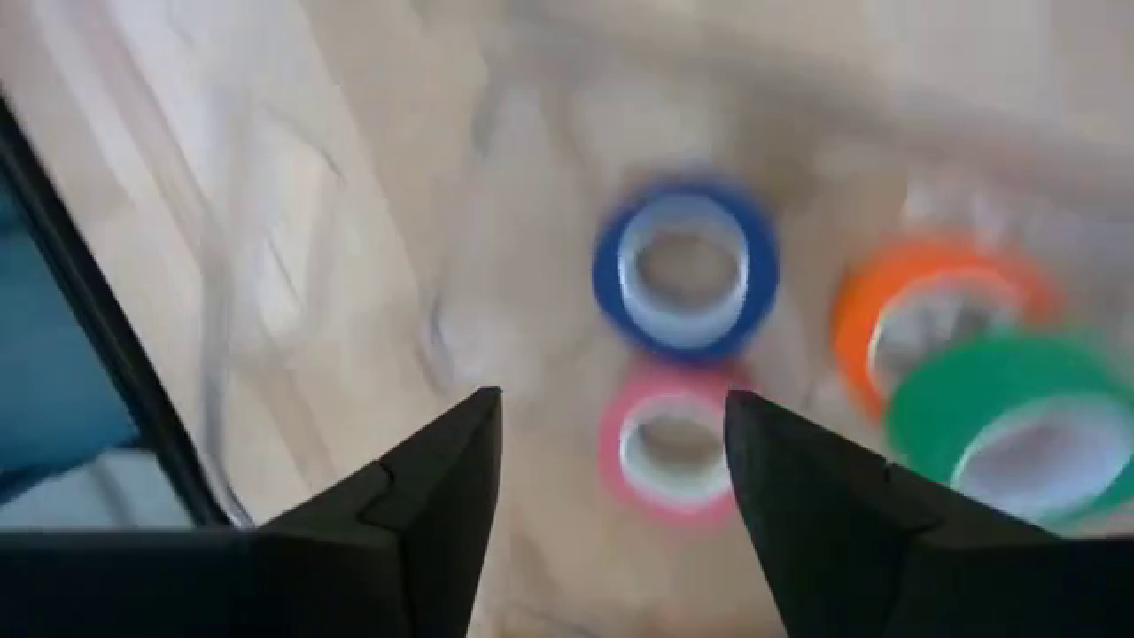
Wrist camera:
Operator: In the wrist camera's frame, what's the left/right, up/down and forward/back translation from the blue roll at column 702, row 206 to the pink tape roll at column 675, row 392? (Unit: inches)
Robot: left by 0.0 inches, down by 2.5 inches, forward by 1.5 inches
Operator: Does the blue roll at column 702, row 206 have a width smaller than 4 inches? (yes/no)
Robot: yes
